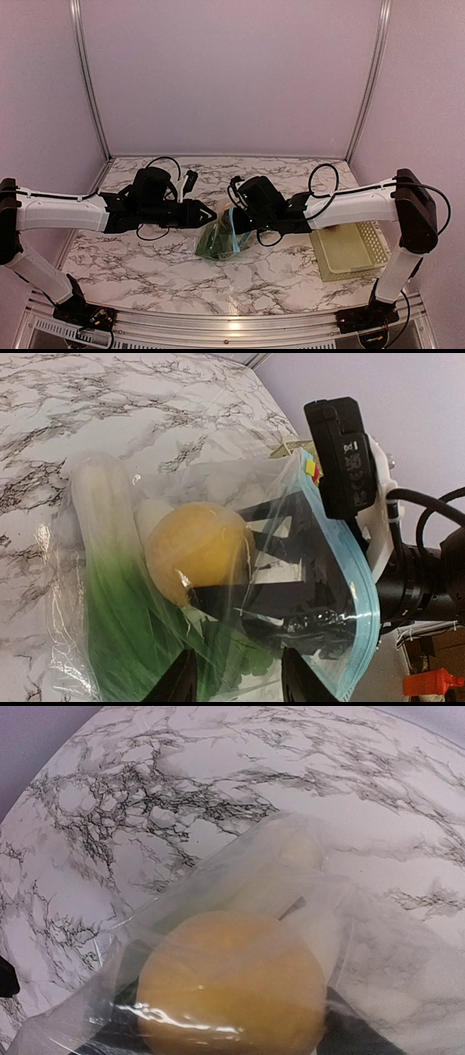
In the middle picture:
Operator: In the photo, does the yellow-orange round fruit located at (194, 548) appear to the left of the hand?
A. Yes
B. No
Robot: A.
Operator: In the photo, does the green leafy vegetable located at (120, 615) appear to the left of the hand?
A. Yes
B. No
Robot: A.
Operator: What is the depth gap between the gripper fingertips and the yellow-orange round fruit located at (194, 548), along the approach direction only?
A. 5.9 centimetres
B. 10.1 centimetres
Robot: A.
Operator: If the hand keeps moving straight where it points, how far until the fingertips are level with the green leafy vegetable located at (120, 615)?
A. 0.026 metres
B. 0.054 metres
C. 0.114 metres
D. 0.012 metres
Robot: B.
